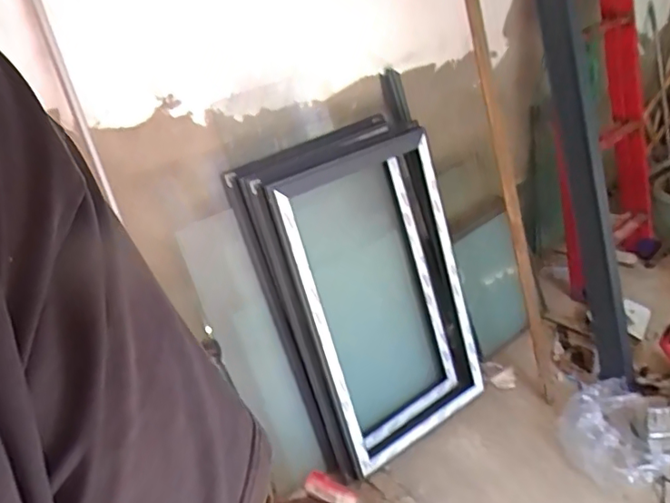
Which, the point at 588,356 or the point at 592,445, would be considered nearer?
the point at 592,445

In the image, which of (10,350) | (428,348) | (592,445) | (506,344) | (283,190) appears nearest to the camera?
(10,350)

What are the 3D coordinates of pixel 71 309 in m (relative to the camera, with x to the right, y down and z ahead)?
(-0.094, 0.021, 0.205)

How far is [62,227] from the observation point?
20.6 centimetres

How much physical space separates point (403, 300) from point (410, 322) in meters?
0.08

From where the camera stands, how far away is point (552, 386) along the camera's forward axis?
6.354 ft

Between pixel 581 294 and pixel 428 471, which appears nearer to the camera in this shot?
pixel 428 471

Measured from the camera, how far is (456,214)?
2.19 m

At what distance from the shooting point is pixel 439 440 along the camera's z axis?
185.4 centimetres

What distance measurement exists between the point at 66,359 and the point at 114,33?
5.511ft

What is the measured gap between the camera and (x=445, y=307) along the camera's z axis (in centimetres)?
180.6

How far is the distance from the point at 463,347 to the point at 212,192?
0.91 meters

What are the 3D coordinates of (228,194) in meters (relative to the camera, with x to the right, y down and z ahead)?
(-0.276, -0.147, 1.486)

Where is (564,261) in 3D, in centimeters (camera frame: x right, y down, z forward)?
(92.3, 3.8, 230.9)

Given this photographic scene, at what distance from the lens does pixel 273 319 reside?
61.56 inches

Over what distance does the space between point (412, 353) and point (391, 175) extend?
1.897ft

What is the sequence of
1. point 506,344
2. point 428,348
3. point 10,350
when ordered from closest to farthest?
point 10,350
point 428,348
point 506,344

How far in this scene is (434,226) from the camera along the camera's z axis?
67.66 inches

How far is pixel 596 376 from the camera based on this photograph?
1.82 meters

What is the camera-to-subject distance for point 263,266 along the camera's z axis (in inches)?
59.62

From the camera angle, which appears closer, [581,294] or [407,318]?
[407,318]

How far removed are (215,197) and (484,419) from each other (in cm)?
111.8

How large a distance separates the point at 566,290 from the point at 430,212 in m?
0.89
